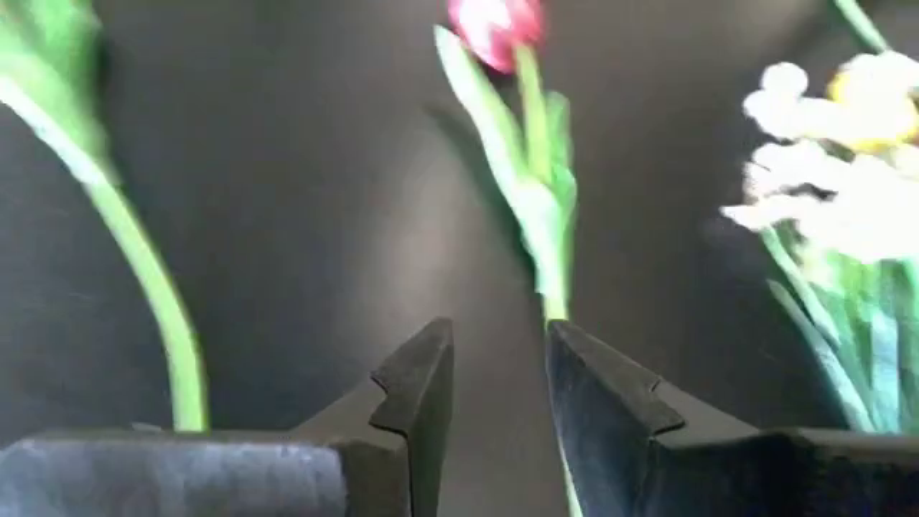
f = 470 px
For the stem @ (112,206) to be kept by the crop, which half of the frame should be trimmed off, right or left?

right

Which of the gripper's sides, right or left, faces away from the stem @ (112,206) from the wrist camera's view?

right

